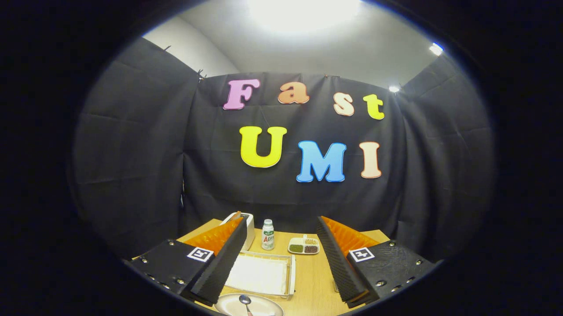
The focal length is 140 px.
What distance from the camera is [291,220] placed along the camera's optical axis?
2.959 feet

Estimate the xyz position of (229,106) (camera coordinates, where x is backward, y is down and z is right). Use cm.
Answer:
(-96.5, -50.5, -42.3)

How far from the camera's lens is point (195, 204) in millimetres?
840

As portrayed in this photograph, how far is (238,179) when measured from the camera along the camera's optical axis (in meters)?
0.906

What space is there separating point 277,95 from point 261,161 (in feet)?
1.992

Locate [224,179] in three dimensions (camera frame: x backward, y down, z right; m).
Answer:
(-0.894, 0.118, -0.396)

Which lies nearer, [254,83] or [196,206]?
[196,206]

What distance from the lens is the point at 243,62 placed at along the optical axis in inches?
74.32

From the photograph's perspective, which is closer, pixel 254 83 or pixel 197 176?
pixel 197 176

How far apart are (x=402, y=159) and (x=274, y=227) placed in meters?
1.144

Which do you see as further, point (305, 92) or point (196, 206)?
point (305, 92)

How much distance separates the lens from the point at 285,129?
37.97 inches

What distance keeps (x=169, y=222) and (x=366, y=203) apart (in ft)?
4.517

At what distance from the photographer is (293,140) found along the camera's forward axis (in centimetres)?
96.0

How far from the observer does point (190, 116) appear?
88.8 centimetres

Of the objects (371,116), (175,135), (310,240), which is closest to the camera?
(310,240)

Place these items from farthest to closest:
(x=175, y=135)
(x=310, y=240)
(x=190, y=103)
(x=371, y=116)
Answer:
(x=371, y=116)
(x=190, y=103)
(x=175, y=135)
(x=310, y=240)

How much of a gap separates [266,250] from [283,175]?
541mm

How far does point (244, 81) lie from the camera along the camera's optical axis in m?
0.995

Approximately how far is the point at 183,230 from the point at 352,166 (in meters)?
1.365

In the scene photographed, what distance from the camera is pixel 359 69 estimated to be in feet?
5.442

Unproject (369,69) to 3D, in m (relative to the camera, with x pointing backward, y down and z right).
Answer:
(-1.629, -1.884, 1.469)

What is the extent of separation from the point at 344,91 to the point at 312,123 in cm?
50.6
